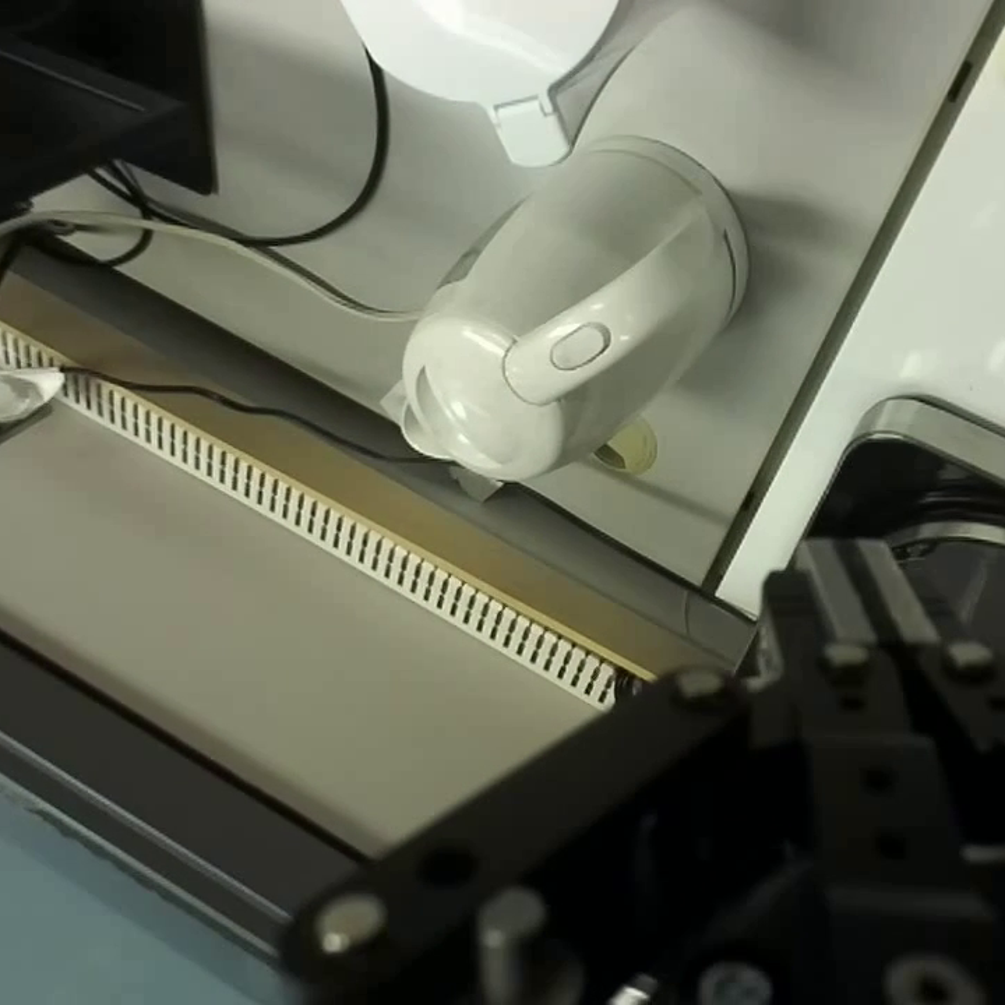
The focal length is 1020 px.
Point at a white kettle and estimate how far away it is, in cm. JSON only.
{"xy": [574, 316], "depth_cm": 53.6}
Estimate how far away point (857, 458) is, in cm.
53.4
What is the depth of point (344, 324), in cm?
94.4
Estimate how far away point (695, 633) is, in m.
0.837
